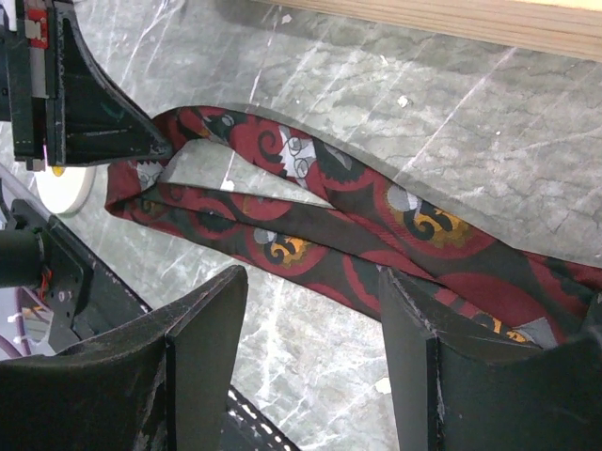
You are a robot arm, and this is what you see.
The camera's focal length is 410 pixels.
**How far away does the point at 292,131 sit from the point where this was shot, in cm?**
26.1 centimetres

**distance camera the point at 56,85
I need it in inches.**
9.8 inches

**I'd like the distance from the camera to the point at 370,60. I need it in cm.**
23.8 centimetres

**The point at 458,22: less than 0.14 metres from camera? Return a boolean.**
False

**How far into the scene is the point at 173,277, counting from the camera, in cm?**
34.6 centimetres

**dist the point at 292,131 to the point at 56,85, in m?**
0.141 metres

